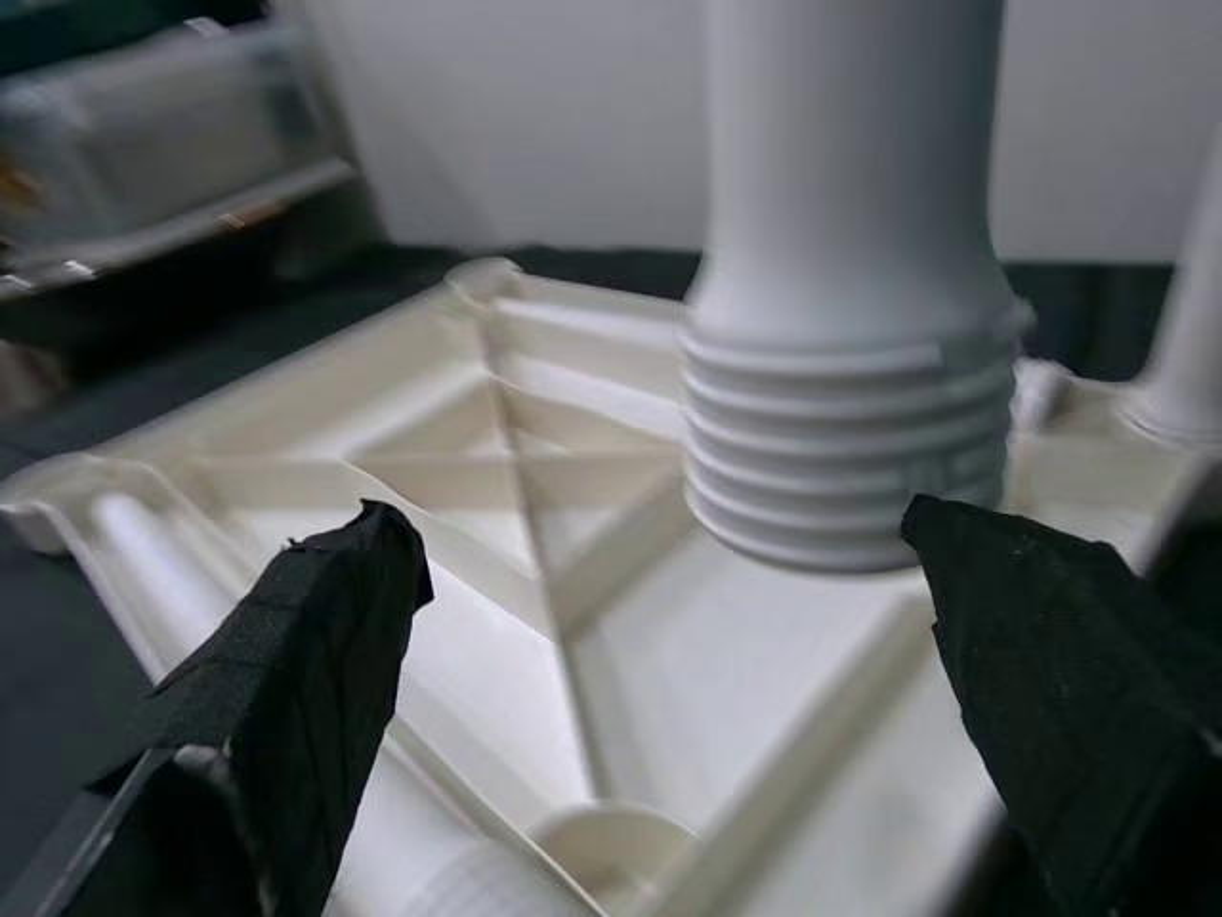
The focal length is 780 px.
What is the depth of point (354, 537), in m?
0.087
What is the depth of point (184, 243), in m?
0.694
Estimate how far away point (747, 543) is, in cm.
12.2
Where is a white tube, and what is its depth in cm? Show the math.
Position in the image: (854, 325)
Endpoints: (697, 285), (1007, 285)
Span in pixels = 1007 - 697 = 310 px
Real span ~ 4.5 cm
Depth = focal length * real span / span in pixels = 780 * 4.5 / 310 = 11.3 cm
